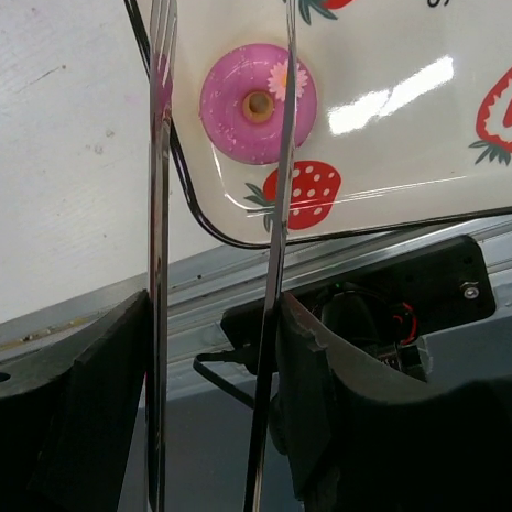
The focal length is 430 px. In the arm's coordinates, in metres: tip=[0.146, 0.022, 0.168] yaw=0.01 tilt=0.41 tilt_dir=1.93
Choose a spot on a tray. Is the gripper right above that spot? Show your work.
Tray: at (449, 120)
Where the gripper would land: (258, 165)
Offset right in the image ≈ 0.113 m
Offset up in the image ≈ 0.034 m
Image right, in the arm's axes = (cos(yaw), sin(yaw)) = (cos(0.01), sin(0.01)) = (1.000, 0.010)
Image up, in the arm's axes = (-sin(yaw), cos(yaw)) = (-0.010, 1.000)
Move = offset right × image right + offset up × image up = 0.113 × (1.000, 0.010) + 0.034 × (-0.010, 1.000) = (0.113, 0.035) m
New position = tip + move = (0.146, 0.022) + (0.113, 0.035) = (0.259, 0.057) m
Length of the move = √(0.113² + 0.035²) = 0.118 m
Lined up (within 0.02 m)? 0.118 ≥ 0.02, so no
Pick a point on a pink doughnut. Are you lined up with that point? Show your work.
Pink doughnut: at (244, 82)
Where the gripper would land: (258, 165)
Offset right in the image ≈ -0.005 m
Offset up in the image ≈ 0.055 m
Image right, in the arm's axes = (cos(yaw), sin(yaw)) = (cos(0.01), sin(0.01)) = (1.000, 0.010)
Image up, in the arm's axes = (-sin(yaw), cos(yaw)) = (-0.010, 1.000)
Move = offset right × image right + offset up × image up = -0.005 × (1.000, 0.010) + 0.055 × (-0.010, 1.000) = (-0.006, 0.055) m
New position = tip + move = (0.146, 0.022) + (-0.006, 0.055) = (0.140, 0.077) m
Length of the move = √((-0.006)² + 0.055²) = 0.055 m
Lined up (within 0.02 m)? 0.055 ≥ 0.02, so no
